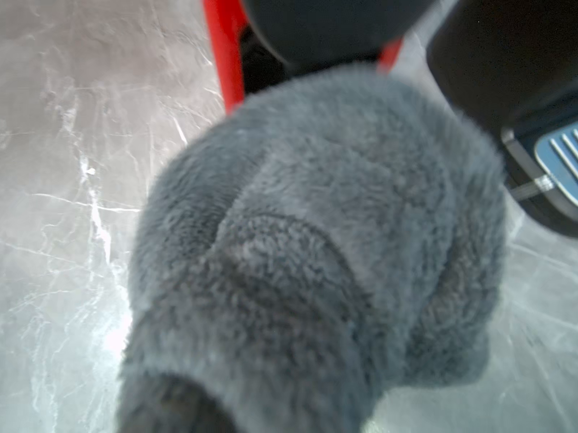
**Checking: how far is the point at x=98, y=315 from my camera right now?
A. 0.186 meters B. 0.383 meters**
A.

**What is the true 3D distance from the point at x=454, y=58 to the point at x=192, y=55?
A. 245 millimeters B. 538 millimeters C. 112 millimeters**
A.

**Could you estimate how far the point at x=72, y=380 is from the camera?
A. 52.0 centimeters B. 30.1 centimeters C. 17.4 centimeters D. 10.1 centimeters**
C.

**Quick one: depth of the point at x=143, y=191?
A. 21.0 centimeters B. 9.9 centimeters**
A.

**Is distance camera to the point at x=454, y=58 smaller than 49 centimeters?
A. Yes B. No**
A.

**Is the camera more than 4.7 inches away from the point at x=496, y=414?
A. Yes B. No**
A.

